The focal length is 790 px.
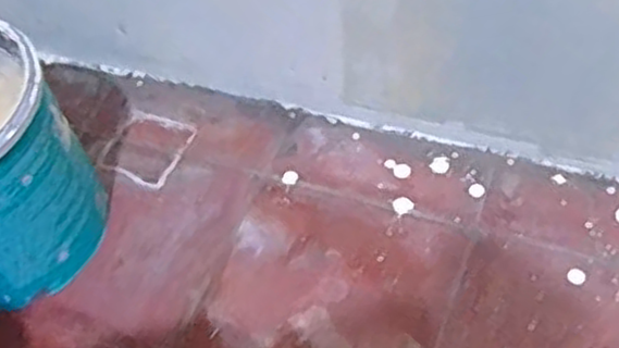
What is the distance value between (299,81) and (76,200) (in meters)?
0.244

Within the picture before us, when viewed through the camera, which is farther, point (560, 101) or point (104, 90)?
point (104, 90)

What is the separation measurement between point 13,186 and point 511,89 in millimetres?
420

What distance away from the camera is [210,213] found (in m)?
0.747

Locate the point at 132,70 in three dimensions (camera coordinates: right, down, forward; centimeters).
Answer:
(-19.3, -11.3, 86.4)

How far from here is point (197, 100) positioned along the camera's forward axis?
83.8cm

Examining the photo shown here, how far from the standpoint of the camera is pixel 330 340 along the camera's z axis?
0.657 meters

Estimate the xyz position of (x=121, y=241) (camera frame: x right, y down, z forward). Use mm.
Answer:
(-175, 63, 737)

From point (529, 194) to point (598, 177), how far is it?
6.8 centimetres

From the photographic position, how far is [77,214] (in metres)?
0.695

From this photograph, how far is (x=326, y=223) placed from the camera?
0.725 metres

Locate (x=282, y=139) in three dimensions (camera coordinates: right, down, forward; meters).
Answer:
(-0.027, -0.034, 0.786)

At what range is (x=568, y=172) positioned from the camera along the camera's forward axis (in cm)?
73.5

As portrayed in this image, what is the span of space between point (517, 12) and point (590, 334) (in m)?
0.263

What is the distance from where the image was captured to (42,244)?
670 millimetres

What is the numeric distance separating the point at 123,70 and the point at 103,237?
8.52 inches

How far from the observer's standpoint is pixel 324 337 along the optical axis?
0.659 m

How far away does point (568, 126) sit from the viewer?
2.331 ft

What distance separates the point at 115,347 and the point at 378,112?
325 millimetres

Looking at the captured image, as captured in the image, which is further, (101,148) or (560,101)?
(101,148)
